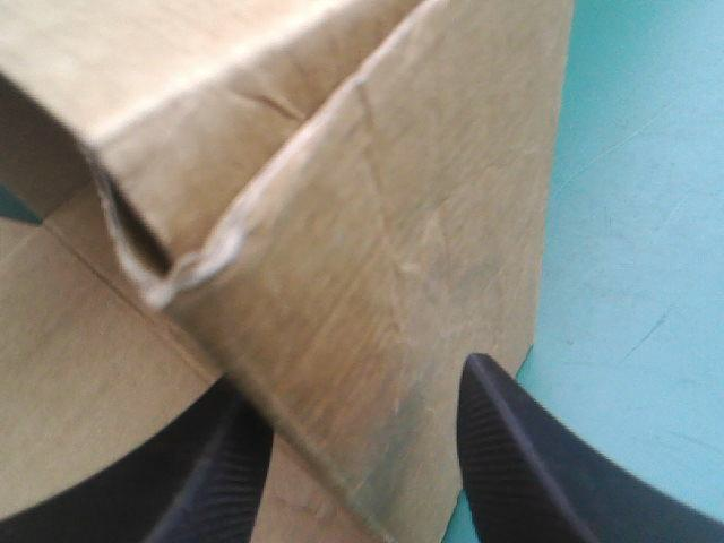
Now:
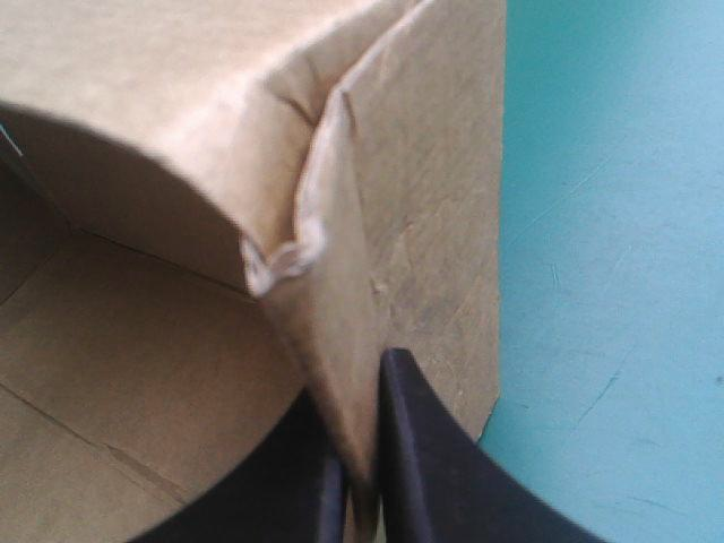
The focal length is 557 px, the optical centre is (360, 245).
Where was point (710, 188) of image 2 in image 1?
out of view
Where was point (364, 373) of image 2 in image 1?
moved
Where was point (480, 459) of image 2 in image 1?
on the gripper
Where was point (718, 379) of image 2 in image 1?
out of view
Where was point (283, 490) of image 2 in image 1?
on the gripper
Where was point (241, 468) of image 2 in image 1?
on the gripper
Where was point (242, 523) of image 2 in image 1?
on the gripper
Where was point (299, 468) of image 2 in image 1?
on the gripper
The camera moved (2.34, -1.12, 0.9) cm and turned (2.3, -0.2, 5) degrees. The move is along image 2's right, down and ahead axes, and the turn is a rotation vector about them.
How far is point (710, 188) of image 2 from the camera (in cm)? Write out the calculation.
In image 1: out of view, so can't triangulate
Estimated depth ~ 25.0 cm
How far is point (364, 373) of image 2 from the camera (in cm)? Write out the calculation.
In image 1: it moved, so can't triangulate
Estimated depth ~ 9.4 cm
